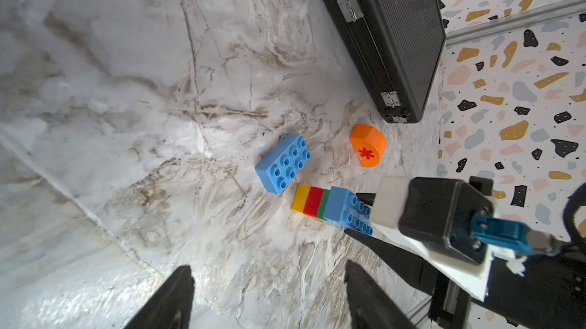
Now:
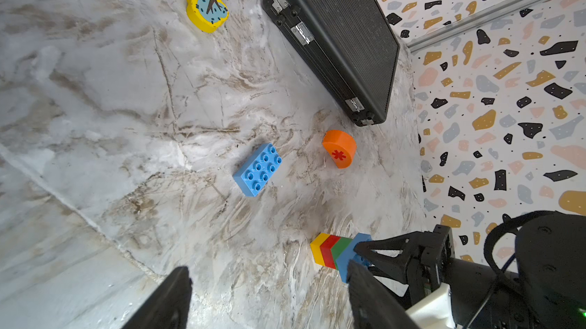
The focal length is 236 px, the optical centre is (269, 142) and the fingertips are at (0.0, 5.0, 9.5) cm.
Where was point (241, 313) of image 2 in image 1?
[249, 318]
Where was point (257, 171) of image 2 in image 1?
[284, 167]
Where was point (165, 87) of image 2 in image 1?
[189, 54]
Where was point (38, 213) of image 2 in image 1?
[24, 199]
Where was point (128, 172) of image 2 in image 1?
[138, 156]
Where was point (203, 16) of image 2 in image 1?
out of view
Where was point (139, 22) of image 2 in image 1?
out of view
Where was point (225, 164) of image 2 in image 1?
[248, 154]
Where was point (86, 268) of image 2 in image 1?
[82, 269]
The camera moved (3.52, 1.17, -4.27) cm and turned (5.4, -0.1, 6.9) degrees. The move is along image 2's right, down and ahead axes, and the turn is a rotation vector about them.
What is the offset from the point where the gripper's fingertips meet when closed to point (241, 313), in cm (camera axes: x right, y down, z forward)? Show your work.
Same point in image 1: (249, 318)
Lens distortion: small
Without the rotation = (249, 318) rotated by (-5.4, 0.1, -6.9) degrees = (272, 357)
Disparity in y = 357 - 313 = 44 px
Pixels from centre = 357 - 142 = 215 px
Depth = (focal length × move down - pixels from centre × move ahead) / disparity = (236 × 1.17 - 215 × (-4.27)) / 44 = (276.12 - (-918.05)) / 44 = 1194.17 / 44 = 27.1 cm
Right of the camera ≈ -3.3 cm
Down from the camera ≈ 18.4 cm
Offset = (right, down, depth) - fingertips = (-3.3, 18.4, 27.1) - (0.0, 5.0, 9.5) = (-3.3, 13.4, 17.6) cm
Is that point where the fingertips would close? no
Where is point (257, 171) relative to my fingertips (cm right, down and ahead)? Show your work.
Same point in image 1: (284, 167)
Lens distortion: small
Without the rotation = (284, 167) rotated by (-5.4, 0.1, -6.9) degrees = (289, 188)
Disparity in x = 289 - 257 = 32 px
Pixels from centre = 289 - 269 = 20 px
Depth = (focal length × move right - pixels from centre × move ahead) / disparity = (236 × 3.52 - 20 × (-4.27)) / 32 = (830.72 - (-85.4)) / 32 = 916.12 / 32 = 28.6 cm
Right of the camera = (x - centre x) × depth / focal length = (257 - 269) × 28.6 / 236 = -1.5 cm
Down from the camera = (y - centre y) × depth / focal length = (171 - 142) × 28.6 / 236 = 3.5 cm
Offset = (right, down, depth) - fingertips = (-1.5, 3.5, 28.6) - (0.0, 5.0, 9.5) = (-1.5, -1.5, 19.1) cm
Is that point where the fingertips would close? no
